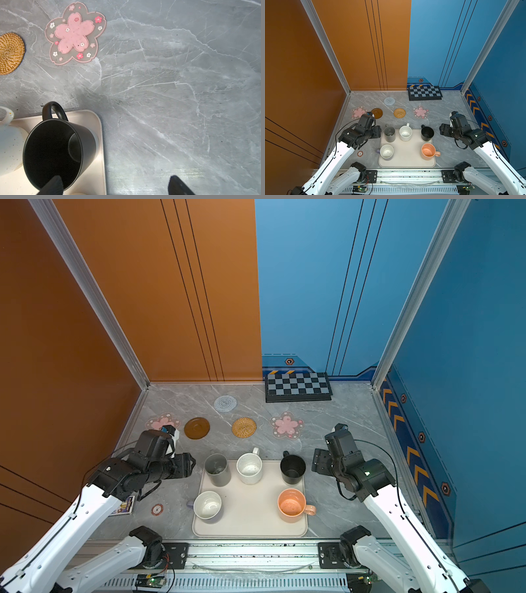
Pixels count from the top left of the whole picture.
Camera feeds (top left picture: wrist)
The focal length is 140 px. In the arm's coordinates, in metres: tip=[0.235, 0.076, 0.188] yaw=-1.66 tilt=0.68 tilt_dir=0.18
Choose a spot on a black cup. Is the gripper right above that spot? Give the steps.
Black cup: at (58, 151)
Spot straight below the gripper: (133, 149)
Gap right in the picture ~ -0.133 m
Gap up in the picture ~ 0.000 m
Picture right, in the arm's axes = (cos(yaw), sin(yaw)) = (cos(-1.66), sin(-1.66)) = (-0.089, -0.996)
Picture up, in the arm's axes = (-sin(yaw), cos(yaw)) = (0.996, -0.089)
Move = gap right * picture right + gap up * picture up = -0.133 * (-0.089, -0.996) + 0.000 * (0.996, -0.089) = (0.012, 0.132) m
Target = tip + move = (0.235, 0.076) + (0.012, 0.132) = (0.247, 0.208) m
Distance to move = sqrt(0.012**2 + 0.132**2) = 0.133 m
Lined up (within 0.02 m)? 0.133 >= 0.02, so no
